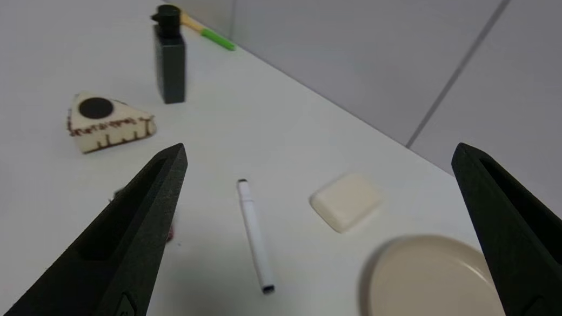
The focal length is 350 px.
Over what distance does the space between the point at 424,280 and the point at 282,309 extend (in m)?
0.189

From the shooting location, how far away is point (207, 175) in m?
0.482

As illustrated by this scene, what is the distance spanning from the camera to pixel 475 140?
53.4 centimetres

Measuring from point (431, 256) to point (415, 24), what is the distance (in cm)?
32.1

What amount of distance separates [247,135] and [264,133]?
0.029 meters

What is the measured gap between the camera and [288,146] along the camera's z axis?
55.6 centimetres

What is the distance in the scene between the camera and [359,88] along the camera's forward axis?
24.03 inches

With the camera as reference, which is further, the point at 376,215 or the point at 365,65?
the point at 365,65

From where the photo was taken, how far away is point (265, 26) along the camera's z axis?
66.0 centimetres

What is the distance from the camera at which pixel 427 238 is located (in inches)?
17.87

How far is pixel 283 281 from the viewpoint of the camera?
400 millimetres

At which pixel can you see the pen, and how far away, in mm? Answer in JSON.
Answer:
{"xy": [255, 236], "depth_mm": 419}

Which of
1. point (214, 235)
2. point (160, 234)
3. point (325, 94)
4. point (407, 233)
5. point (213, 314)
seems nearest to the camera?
point (160, 234)

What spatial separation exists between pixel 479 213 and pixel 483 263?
0.419 m

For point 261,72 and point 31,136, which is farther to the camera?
point 261,72

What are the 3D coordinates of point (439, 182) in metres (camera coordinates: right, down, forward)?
(0.262, 0.040, 0.574)

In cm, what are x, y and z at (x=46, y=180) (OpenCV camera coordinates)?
(-28.0, 2.7, 42.2)

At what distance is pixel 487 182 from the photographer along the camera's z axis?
0.103 m
